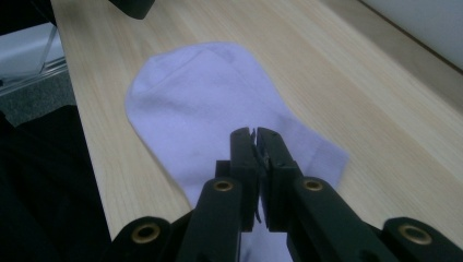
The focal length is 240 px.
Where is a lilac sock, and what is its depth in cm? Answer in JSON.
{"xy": [218, 109], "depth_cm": 17.1}
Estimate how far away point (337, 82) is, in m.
0.180
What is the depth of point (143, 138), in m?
0.161
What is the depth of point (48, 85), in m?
0.936
